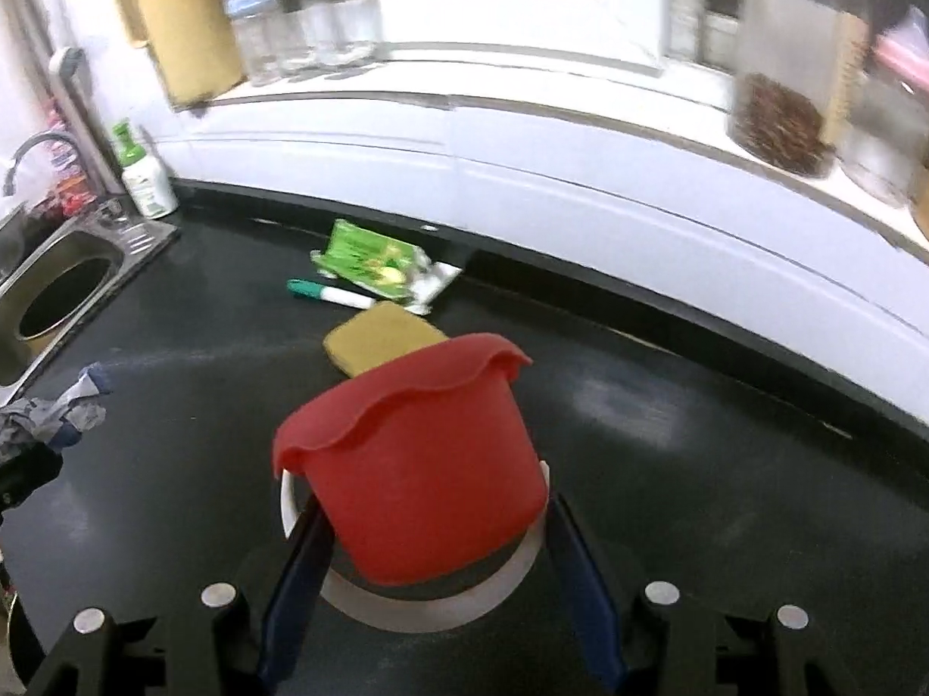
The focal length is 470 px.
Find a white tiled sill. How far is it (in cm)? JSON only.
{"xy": [681, 104], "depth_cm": 26.5}
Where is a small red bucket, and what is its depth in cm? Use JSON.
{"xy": [420, 463], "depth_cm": 9.7}
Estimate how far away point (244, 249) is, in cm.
50.8
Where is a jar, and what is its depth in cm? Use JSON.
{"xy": [799, 122], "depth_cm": 18.4}
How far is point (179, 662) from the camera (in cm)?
5.3
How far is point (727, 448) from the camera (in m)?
0.29
